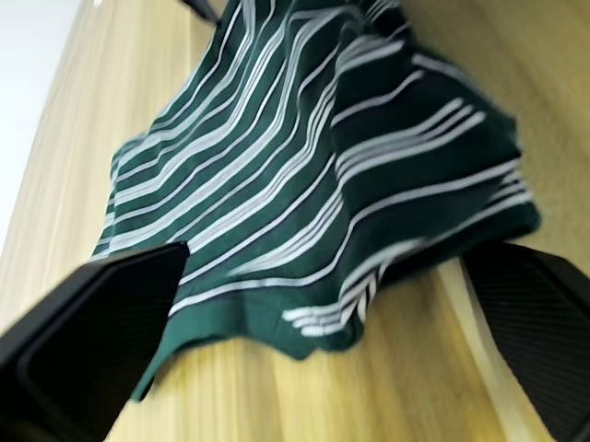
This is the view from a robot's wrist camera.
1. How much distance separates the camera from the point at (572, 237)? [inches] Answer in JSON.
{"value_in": 3}
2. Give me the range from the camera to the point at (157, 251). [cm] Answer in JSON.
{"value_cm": 8}
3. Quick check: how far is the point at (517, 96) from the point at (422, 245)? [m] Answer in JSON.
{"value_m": 0.07}
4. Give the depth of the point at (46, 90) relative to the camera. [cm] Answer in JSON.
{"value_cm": 56}
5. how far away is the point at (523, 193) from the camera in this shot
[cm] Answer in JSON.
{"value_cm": 7}
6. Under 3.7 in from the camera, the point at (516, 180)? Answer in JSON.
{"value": true}
